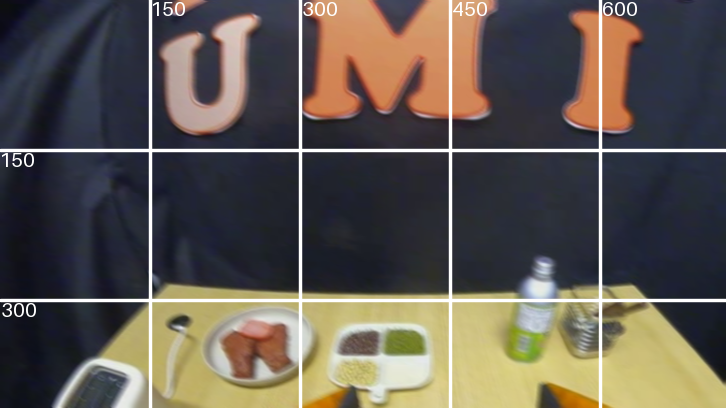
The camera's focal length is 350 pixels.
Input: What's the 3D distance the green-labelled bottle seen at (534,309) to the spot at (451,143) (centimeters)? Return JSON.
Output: {"answer_cm": 39.4}
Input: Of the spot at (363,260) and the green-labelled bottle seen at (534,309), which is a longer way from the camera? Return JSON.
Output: {"answer": "spot at (363,260)"}
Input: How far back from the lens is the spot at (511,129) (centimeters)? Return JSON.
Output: {"answer_cm": 62.3}
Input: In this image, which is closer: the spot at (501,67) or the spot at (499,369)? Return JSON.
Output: {"answer": "spot at (499,369)"}
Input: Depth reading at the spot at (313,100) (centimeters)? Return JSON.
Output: {"answer_cm": 68.7}
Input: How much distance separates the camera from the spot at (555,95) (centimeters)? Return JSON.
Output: {"answer_cm": 57.7}
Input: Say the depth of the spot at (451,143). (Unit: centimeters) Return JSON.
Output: {"answer_cm": 66.1}
